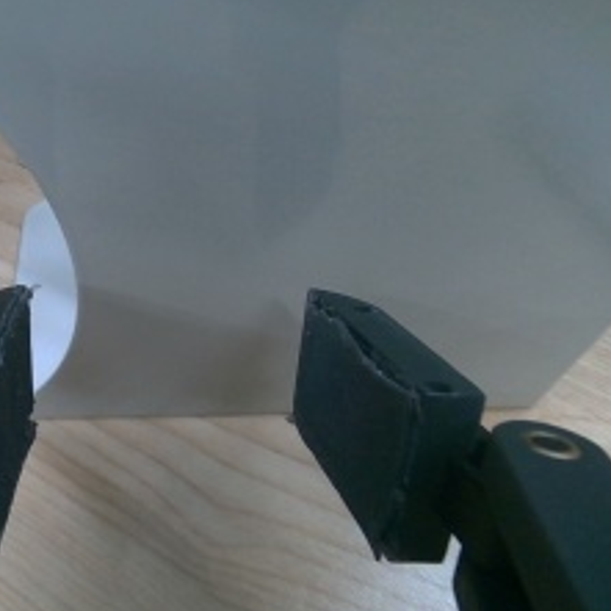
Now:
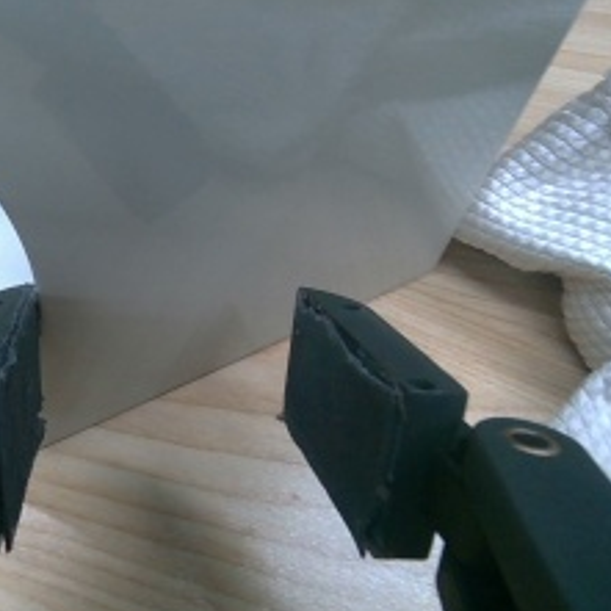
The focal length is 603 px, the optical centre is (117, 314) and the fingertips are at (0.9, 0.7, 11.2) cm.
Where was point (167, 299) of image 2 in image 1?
[515, 389]
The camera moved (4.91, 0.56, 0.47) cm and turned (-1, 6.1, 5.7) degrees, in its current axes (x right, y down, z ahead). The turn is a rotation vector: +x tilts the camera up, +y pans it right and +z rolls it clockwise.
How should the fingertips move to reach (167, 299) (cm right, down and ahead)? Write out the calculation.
In image 1: (515, 389)
Lens distortion: small
Without the rotation = (515, 389) rotated by (1, -6.1, -5.7) degrees = (433, 340)
Shift in x = 433 - 167 = 266 px
Pixels from centre = 433 - 117 = 316 px
Depth = (focal length × move right - pixels from centre × move ahead) / shift = (603 × 4.91 - 316 × 0.47) / 266 = (2960.73 - 148.52) / 266 = 2812.21 / 266 = 10.6 cm
Right of the camera = (x - centre x) × depth / focal length = (167 - 117) × 10.6 / 603 = 0.9 cm
Down from the camera = (y - centre y) × depth / focal length = (299 - 314) × 10.6 / 603 = -0.3 cm
Offset = (right, down, depth) - fingertips = (0.9, -0.3, 10.6) - (0.9, 0.7, 11.2) = (0.0, -1.0, -0.6) cm
Between the fingers? maybe
